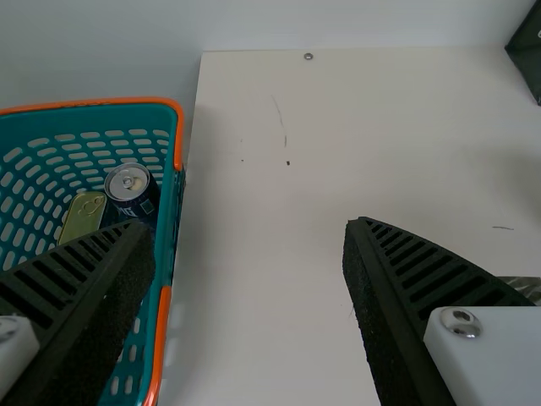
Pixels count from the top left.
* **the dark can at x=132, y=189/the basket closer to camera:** The dark can
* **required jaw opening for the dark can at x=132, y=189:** 5.3 cm
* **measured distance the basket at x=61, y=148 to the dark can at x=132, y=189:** 16.9 cm
